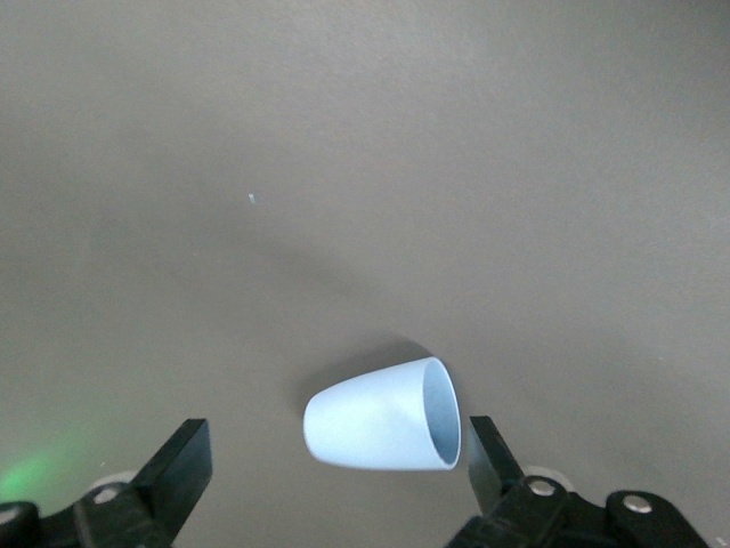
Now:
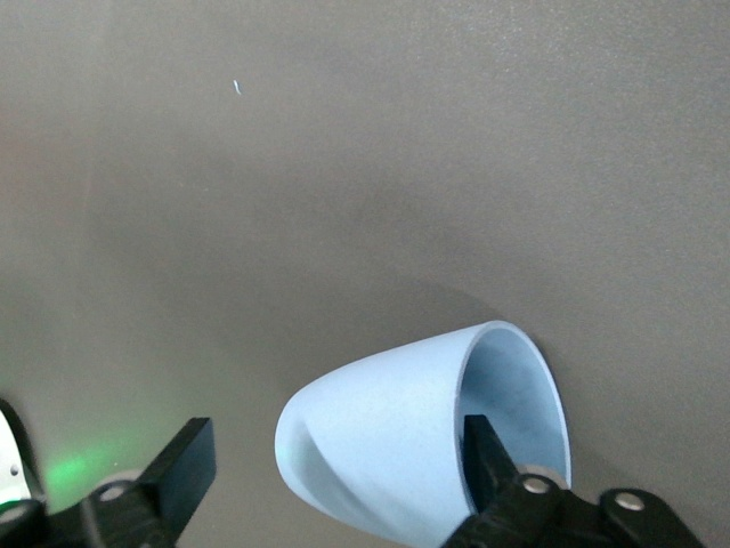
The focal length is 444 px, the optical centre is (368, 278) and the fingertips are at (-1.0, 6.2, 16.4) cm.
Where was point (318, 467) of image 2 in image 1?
[338, 456]
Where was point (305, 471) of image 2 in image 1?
[331, 459]
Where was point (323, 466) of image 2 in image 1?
[341, 455]
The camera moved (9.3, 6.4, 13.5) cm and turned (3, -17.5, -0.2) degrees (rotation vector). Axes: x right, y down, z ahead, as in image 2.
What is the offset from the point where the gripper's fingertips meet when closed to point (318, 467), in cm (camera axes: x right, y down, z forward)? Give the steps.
In image 1: (338, 456)
Lens distortion: small
With the camera's turn undone = (338, 456) rotated by (-3, 17.5, 0.2) degrees = (476, 489)
Disparity in x = 476 - 318 = 158 px
Pixels from centre = 476 - 368 = 108 px
Depth = (focal length * move right - pixels from centre * move ahead) / disparity = (444 * 9.3 - 108 * 13.5) / 158 = (4129.2 - 1458) / 158 = 2671.2 / 158 = 16.9 cm
Right of the camera = (x - centre x) * depth / focal length = (318 - 368) * 16.9 / 444 = -1.9 cm
Down from the camera = (y - centre y) * depth / focal length = (467 - 278) * 16.9 / 444 = 7.2 cm
Offset = (right, down, depth) - fingertips = (-1.9, 7.2, 16.9) - (-1.0, 6.2, 16.4) = (-0.9, 1.0, 0.5) cm
Would closing now pinch that exact spot? maybe
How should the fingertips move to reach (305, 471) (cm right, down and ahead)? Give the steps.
In image 1: (331, 459)
Lens distortion: small
With the camera's turn undone = (331, 459) rotated by (-3, 17.5, 0.2) degrees = (468, 491)
Disparity in x = 468 - 305 = 163 px
Pixels from centre = 468 - 368 = 100 px
Depth = (focal length * move right - pixels from centre * move ahead) / disparity = (444 * 9.3 - 100 * 13.5) / 163 = (4129.2 - 1350) / 163 = 2779.2 / 163 = 17.1 cm
Right of the camera = (x - centre x) * depth / focal length = (305 - 368) * 17.1 / 444 = -2.4 cm
Down from the camera = (y - centre y) * depth / focal length = (471 - 278) * 17.1 / 444 = 7.4 cm
Offset = (right, down, depth) - fingertips = (-2.4, 7.4, 17.1) - (-1.0, 6.2, 16.4) = (-1.4, 1.2, 0.7) cm
Would closing now pinch that exact spot? maybe
